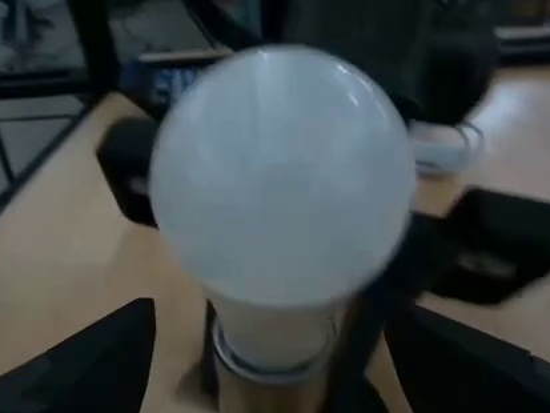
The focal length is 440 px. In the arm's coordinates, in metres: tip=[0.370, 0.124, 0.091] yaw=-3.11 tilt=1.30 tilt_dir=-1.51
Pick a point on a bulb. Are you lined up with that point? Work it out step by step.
Bulb: at (284, 187)
Where the gripper would land if lowered vertically: (270, 374)
Error right in the picture ≈ 0.005 m
Error up in the picture ≈ -0.006 m, after correcting for the viewing angle (in raw pixels, the point is above the landing spot)
Picture right, in the arm's axes = (cos(yaw), sin(yaw)) = (cos(-3.11), sin(-3.11)) = (-1.000, -0.032)
Picture up, in the arm's axes = (-sin(yaw), cos(yaw)) = (0.032, -1.000)
Move = error right × picture right + error up × picture up = 0.005 × (-1.000, -0.032) + (-0.006) × (0.032, -1.000) = (-0.005, 0.006) m
Goal = tip + move = (0.370, 0.124) + (-0.005, 0.006) = (0.365, 0.130) m
Length of the move = √((-0.005)² + 0.006²) = 0.008 m
Lined up (within 0.02 m)? 0.008 < 0.02, so yes
